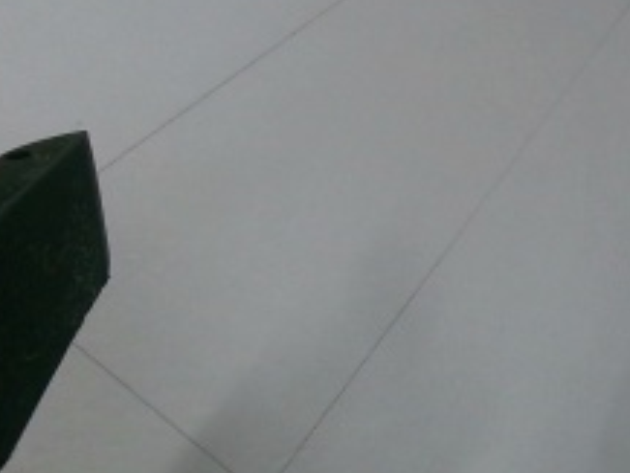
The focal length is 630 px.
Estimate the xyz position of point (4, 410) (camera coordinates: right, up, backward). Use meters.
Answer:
(-0.035, -0.020, -0.073)

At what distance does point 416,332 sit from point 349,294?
1.9cm

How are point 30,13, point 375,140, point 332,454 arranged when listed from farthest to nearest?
point 30,13 → point 375,140 → point 332,454

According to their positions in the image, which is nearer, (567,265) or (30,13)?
(567,265)

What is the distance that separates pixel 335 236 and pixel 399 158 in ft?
0.127

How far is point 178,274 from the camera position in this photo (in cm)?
16.1

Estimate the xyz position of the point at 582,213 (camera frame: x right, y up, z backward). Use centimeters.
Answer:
(8.2, 0.7, -19.0)

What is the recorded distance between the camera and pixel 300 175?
0.612ft

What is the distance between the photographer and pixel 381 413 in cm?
14.4

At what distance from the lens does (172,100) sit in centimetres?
20.0

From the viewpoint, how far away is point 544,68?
9.20 inches

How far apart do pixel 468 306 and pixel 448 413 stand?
0.031 metres

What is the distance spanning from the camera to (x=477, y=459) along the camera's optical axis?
14.0cm

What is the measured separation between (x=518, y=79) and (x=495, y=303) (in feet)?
0.329

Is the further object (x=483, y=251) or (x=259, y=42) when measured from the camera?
(x=259, y=42)

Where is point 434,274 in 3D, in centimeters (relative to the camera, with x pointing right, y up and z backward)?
(3.2, -1.0, -17.0)

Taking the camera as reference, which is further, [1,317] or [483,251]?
[483,251]

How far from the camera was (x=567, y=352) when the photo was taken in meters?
0.159

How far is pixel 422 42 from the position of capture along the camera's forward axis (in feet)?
0.768

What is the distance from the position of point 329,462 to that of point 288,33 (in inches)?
6.05

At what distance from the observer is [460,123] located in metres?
0.208

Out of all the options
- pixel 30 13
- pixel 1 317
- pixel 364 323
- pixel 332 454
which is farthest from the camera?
pixel 30 13
